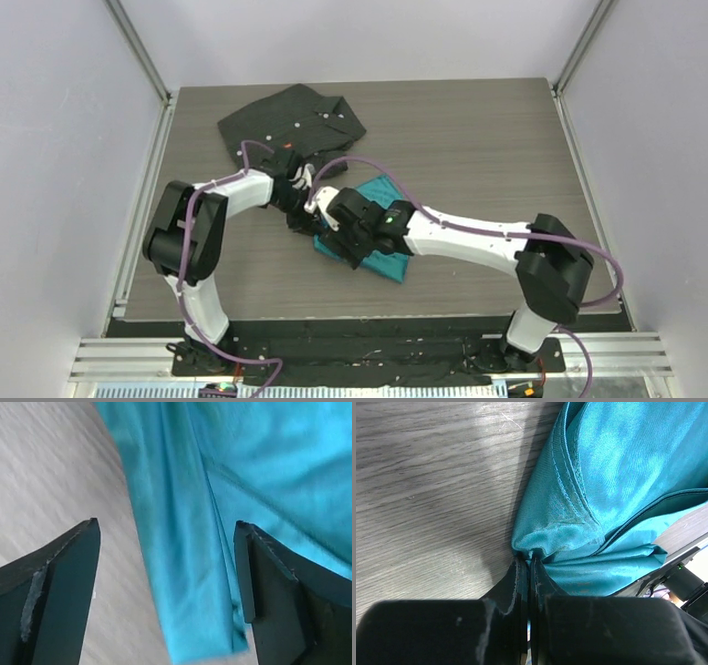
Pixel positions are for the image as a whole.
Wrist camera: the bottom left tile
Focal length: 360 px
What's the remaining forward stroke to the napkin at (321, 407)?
I'd say 0.094 m.
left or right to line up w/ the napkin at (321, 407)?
Looks like right.
